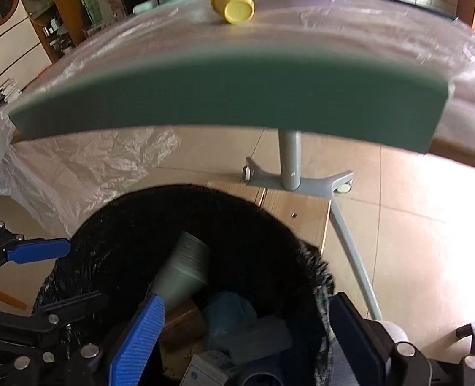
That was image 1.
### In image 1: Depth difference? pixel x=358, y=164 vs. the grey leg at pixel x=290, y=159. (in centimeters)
35.3 centimetres

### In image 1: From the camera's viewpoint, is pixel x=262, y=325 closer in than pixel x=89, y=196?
yes

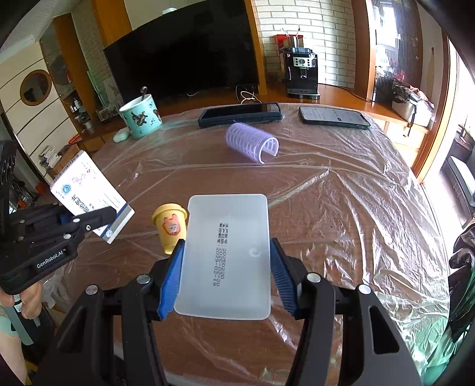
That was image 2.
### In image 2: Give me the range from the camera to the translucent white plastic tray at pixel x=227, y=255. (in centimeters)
10.1 centimetres

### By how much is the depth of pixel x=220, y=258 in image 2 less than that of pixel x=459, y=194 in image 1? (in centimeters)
79.2 centimetres

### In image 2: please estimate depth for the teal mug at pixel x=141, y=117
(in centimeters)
33.7 centimetres

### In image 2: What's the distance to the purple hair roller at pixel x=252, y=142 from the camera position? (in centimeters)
22.1 centimetres

